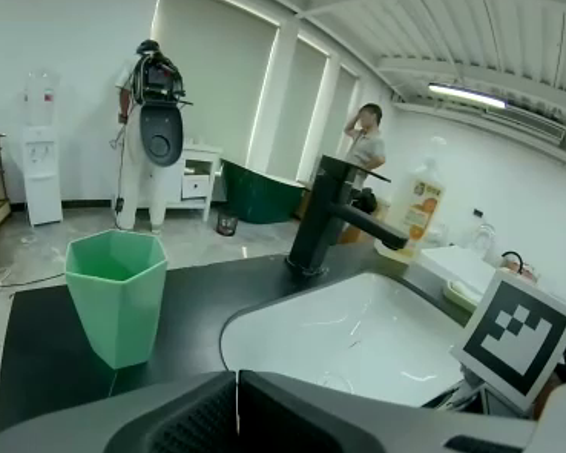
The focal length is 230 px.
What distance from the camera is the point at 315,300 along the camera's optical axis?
1.054 ft

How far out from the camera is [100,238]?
13.6cm

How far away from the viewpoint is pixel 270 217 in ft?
10.191

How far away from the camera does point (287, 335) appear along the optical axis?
24.9 cm

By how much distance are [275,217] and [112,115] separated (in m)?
2.305

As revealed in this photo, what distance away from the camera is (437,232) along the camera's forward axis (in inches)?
157.05

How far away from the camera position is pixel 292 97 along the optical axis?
3.423 metres

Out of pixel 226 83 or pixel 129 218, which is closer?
pixel 129 218

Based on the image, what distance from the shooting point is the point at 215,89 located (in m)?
2.647

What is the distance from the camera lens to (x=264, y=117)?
319.2 centimetres

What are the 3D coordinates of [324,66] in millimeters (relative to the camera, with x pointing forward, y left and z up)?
(3587, -757, 2634)

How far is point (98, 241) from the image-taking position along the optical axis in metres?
0.135

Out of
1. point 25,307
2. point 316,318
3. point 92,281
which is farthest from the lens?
point 316,318

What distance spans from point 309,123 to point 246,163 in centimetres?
134.0

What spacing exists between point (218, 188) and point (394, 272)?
2709 mm

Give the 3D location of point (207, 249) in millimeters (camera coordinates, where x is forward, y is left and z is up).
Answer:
(2001, 671, -201)

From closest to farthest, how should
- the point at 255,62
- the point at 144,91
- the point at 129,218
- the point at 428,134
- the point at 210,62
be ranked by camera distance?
the point at 144,91 → the point at 129,218 → the point at 210,62 → the point at 255,62 → the point at 428,134

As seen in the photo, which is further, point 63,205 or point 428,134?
point 428,134

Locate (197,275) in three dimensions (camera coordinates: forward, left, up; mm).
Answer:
(279, 110, -62)

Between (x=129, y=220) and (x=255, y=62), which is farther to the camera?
(x=255, y=62)

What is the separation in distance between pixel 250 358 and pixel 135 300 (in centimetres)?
13.2

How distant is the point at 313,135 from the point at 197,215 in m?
2.465

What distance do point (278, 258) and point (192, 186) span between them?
2161mm
